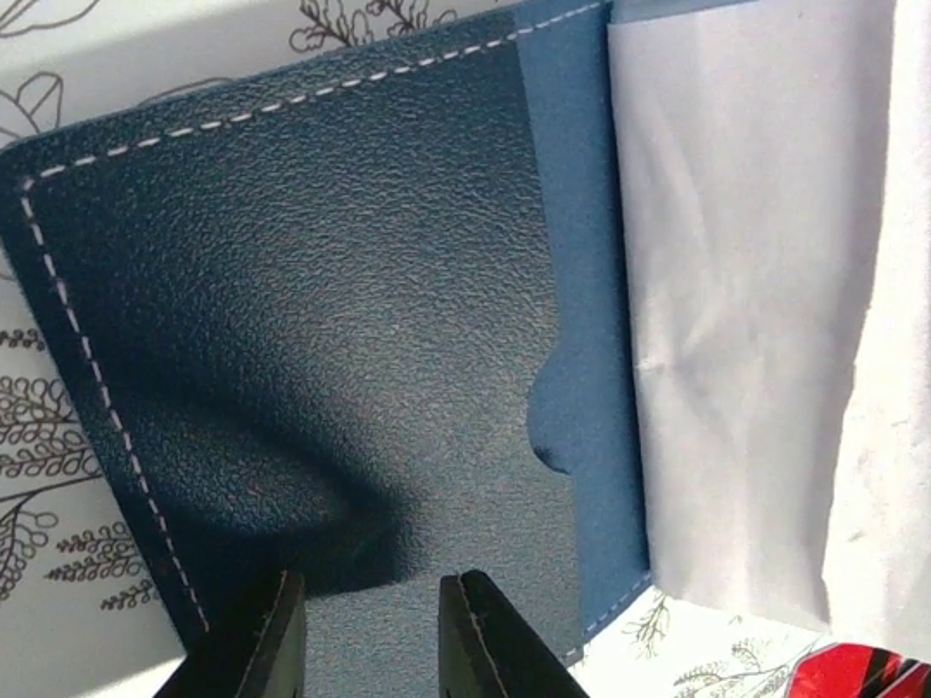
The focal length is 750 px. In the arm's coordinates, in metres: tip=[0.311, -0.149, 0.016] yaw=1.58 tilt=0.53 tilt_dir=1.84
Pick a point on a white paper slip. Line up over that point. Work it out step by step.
White paper slip: at (854, 118)
Going straight down, the gripper lands at: (347, 579)
Offset right in the image ≈ 0.053 m
Offset up in the image ≈ 0.059 m
Image right, in the arm's axes = (cos(yaw), sin(yaw)) = (cos(1.58), sin(1.58)) = (-0.009, 1.000)
Image up, in the arm's axes = (-sin(yaw), cos(yaw)) = (-1.000, -0.009)
Move = offset right × image right + offset up × image up = 0.053 × (-0.009, 1.000) + 0.059 × (-1.000, -0.009) = (-0.059, 0.052) m
Goal = tip + move = (0.311, -0.149) + (-0.059, 0.052) = (0.252, -0.097) m
Distance to move = √((-0.059)² + 0.052²) = 0.079 m
Lined up to begin with (within 0.02 m)? 0.079 ≥ 0.02, so no
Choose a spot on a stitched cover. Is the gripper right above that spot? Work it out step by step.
Stitched cover: at (299, 320)
Going straight down, the gripper lands at: (347, 579)
Offset right in the image ≈ -0.006 m
Offset up in the image ≈ 0.037 m
Image right, in the arm's axes = (cos(yaw), sin(yaw)) = (cos(1.58), sin(1.58)) = (-0.009, 1.000)
Image up, in the arm's axes = (-sin(yaw), cos(yaw)) = (-1.000, -0.009)
Move = offset right × image right + offset up × image up = -0.006 × (-0.009, 1.000) + 0.037 × (-1.000, -0.009) = (-0.037, -0.006) m
Goal = tip + move = (0.311, -0.149) + (-0.037, -0.006) = (0.274, -0.155) m
Distance to move = √((-0.037)² + (-0.006)²) = 0.037 m
Lined up (within 0.02 m)? 0.037 ≥ 0.02, so no
